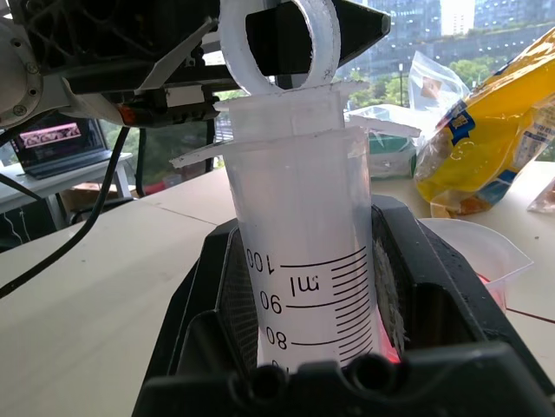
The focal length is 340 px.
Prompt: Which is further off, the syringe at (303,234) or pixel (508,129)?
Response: pixel (508,129)

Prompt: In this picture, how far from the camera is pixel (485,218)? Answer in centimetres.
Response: about 37.8 cm

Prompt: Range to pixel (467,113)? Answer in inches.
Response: about 14.5 in

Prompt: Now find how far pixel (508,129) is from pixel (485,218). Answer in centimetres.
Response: about 9.8 cm

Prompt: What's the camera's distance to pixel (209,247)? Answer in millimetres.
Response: about 83 mm

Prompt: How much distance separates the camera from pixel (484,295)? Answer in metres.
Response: about 0.062 m

